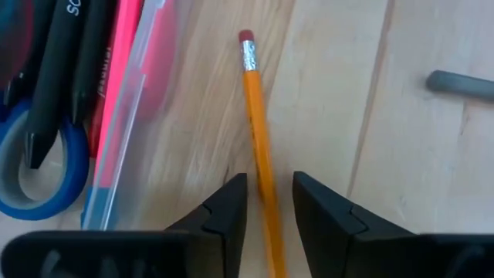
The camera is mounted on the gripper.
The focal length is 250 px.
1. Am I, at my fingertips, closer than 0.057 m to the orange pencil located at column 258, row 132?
yes
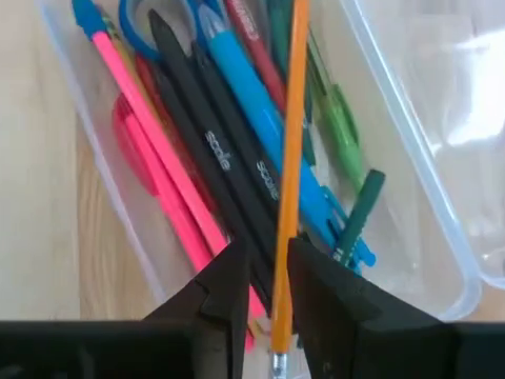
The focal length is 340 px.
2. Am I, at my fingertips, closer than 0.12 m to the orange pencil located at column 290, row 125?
yes
